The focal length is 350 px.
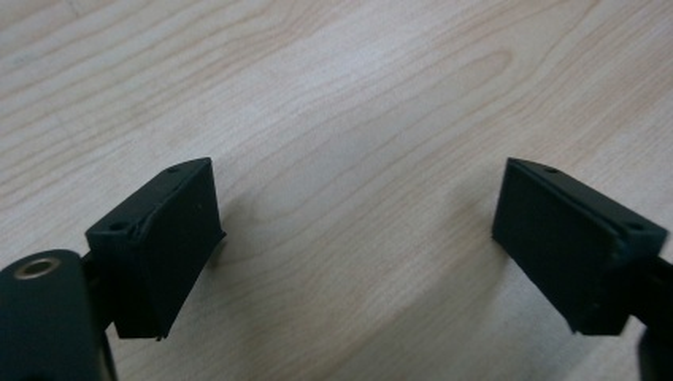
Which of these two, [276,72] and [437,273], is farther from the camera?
[276,72]

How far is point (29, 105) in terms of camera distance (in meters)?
0.112

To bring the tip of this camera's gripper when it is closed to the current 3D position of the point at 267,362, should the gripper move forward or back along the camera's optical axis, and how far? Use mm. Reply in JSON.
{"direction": "back", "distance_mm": 19}

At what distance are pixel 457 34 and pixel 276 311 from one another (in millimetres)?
112

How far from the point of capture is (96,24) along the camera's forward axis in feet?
0.403

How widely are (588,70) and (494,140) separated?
46 millimetres

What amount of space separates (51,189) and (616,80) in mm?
187

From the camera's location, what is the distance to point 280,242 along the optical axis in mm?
99

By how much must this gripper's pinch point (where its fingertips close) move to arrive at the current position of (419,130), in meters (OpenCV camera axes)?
(0.022, -0.015, 0.003)

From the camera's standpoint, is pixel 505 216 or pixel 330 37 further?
pixel 330 37

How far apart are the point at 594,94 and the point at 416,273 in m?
0.088

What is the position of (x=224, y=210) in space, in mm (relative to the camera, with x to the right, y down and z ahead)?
(-33, 6, 102)

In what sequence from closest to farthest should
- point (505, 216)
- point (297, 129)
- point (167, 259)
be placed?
point (167, 259) < point (505, 216) < point (297, 129)

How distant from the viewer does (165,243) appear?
67mm

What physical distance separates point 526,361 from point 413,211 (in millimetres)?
49

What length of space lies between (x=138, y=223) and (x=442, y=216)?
0.078 metres

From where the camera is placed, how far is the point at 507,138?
110 millimetres

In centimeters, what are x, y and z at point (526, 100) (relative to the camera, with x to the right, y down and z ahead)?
(6.4, -3.0, 11.5)

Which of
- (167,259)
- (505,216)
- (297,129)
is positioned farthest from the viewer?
(297,129)

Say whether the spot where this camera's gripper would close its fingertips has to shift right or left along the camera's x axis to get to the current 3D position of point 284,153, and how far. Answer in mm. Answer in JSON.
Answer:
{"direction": "left", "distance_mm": 21}

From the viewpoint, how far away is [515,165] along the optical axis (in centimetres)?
8.4

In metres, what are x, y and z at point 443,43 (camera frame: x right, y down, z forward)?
(0.038, -0.052, 0.122)

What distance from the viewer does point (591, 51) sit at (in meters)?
0.122

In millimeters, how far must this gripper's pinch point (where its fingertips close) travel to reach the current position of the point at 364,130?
15

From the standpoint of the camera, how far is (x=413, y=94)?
115mm

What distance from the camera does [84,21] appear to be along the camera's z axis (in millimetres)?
123
